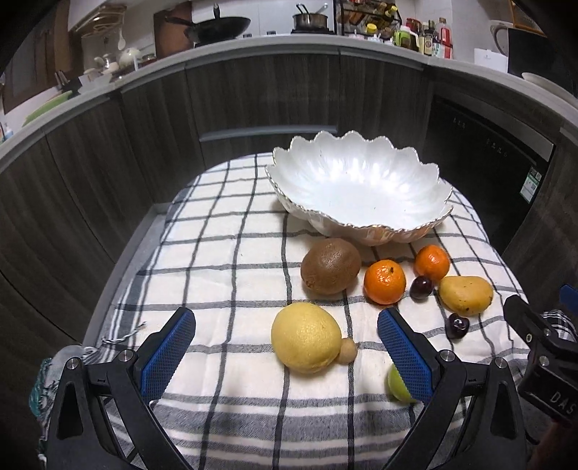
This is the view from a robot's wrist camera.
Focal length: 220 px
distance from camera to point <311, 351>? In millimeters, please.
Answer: approx. 146 millimeters
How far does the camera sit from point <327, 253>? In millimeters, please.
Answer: approx. 214 millimeters
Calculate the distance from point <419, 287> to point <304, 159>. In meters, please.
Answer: approx. 0.289 meters
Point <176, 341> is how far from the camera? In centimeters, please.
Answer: approx. 8.4 centimeters
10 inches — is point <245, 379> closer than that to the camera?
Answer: yes
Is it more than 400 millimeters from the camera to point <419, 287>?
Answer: no
